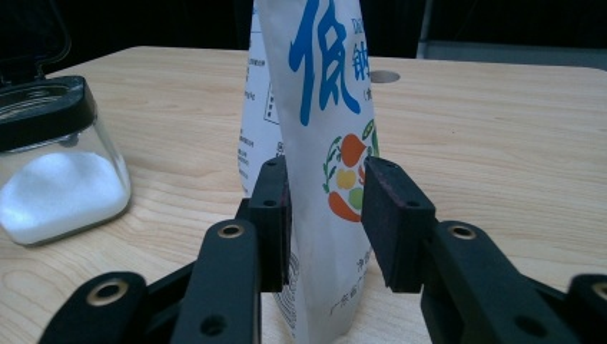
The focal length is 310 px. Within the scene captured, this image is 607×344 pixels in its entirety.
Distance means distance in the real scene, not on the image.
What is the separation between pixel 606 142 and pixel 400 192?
27.6cm

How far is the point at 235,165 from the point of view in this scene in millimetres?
258

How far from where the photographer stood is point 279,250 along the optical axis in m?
0.075

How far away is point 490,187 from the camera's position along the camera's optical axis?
21.4 centimetres

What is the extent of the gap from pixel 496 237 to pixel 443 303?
136mm

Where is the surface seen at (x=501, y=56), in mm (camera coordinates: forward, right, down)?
(1354, 872, -505)

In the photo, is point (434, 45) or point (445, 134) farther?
point (434, 45)

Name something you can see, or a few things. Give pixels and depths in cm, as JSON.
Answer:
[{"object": "pouch", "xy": [315, 144], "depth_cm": 8.9}]

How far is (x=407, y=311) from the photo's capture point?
0.478 ft

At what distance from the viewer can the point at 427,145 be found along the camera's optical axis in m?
0.264

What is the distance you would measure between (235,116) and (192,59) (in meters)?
0.276

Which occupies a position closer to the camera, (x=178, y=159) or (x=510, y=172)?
(x=510, y=172)

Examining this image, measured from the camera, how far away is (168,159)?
273mm

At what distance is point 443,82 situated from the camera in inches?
14.84

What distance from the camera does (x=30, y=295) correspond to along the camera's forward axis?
168mm

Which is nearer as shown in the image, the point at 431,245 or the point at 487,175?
the point at 431,245

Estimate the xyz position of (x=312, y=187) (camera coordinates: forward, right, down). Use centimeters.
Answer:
(9.1, 0.3, 0.4)

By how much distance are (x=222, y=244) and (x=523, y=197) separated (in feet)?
0.698
